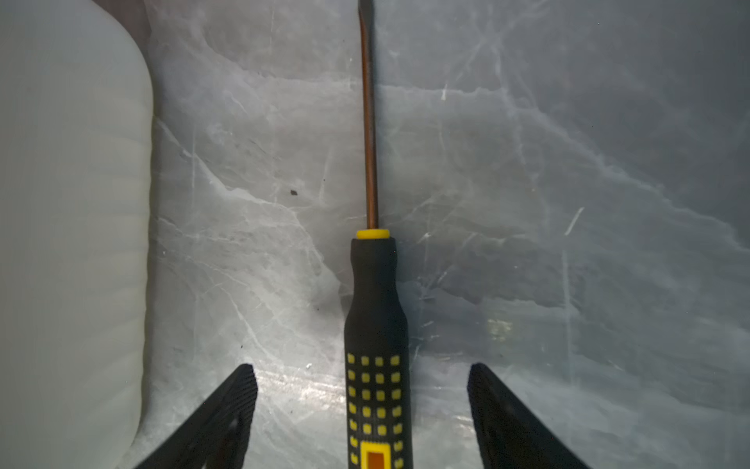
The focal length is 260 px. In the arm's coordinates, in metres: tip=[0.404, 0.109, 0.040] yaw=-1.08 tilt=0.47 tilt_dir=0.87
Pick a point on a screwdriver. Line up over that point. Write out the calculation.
Screwdriver: at (376, 331)
Where the gripper would land: (367, 374)
Error right in the picture ≈ 0.004 m
Error up in the picture ≈ 0.015 m
Picture right, in the arm's axes = (cos(yaw), sin(yaw)) = (cos(-1.08), sin(-1.08)) = (0.471, -0.882)
Picture up, in the arm's axes = (-sin(yaw), cos(yaw)) = (0.882, 0.471)
Move = error right × picture right + error up × picture up = 0.004 × (0.471, -0.882) + 0.015 × (0.882, 0.471) = (0.015, 0.004) m
New position = tip + move = (0.404, 0.109) + (0.015, 0.004) = (0.419, 0.113) m
Distance to move = √(0.015² + 0.004²) = 0.016 m
Lined up already (within 0.02 m)? 0.016 < 0.02, so yes
